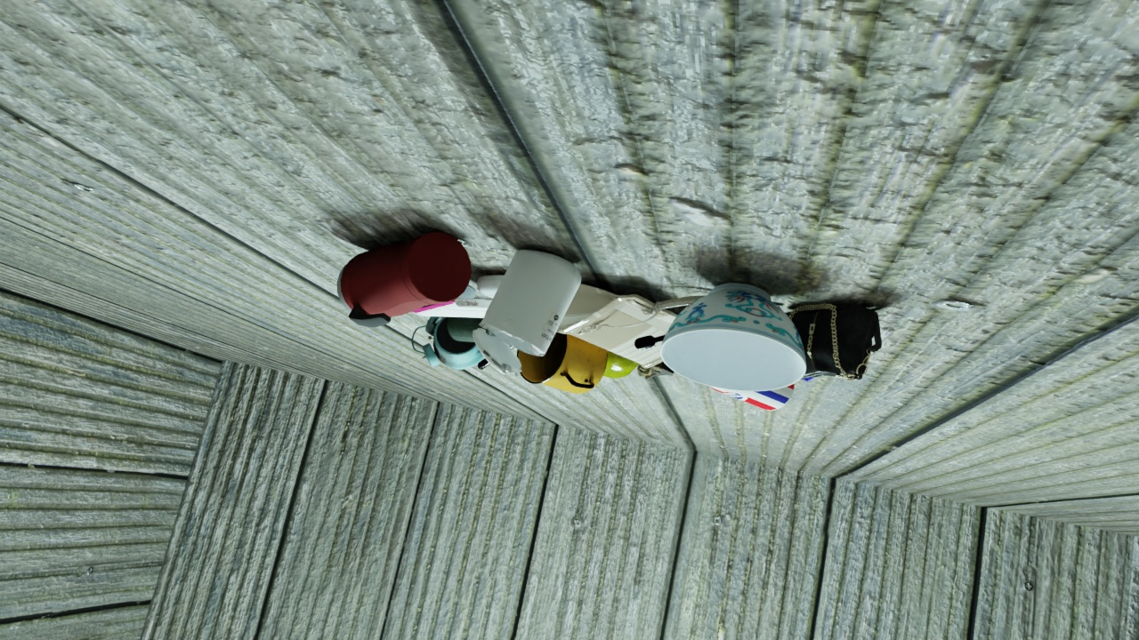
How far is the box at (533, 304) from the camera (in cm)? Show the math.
Edges: (558, 255), (498, 369)
Physical size across the view ~ 13.6 cm
Apparent size = sqrt((558 - 498)**2 + (369 - 255)**2) = 129 px
Focal length ~ 820 px
Depth = focal length * physical size / apparent size = 820 * 13.6 / 129 = 86.4 cm
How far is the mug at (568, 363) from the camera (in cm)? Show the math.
Edges: (517, 352), (604, 373)
Physical size across the view ~ 12.9 cm
Apparent size = sqrt((604 - 517)**2 + (373 - 352)**2) = 89 px
Depth = focal length * physical size / apparent size = 820 * 12.9 / 89 = 118.9 cm
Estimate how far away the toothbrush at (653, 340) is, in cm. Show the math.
Edges: (635, 345), (780, 307)
Physical size across the view ~ 16.5 cm
Apparent size = sqrt((780 - 635)**2 + (345 - 307)**2) = 150 px
Depth = focal length * physical size / apparent size = 820 * 16.5 / 150 = 90.2 cm
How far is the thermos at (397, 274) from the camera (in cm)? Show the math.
Edges: (341, 296), (468, 255)
Physical size across the view ~ 15.3 cm
Apparent size = sqrt((468 - 341)**2 + (296 - 255)**2) = 133 px
Depth = focal length * physical size / apparent size = 820 * 15.3 / 133 = 94.3 cm
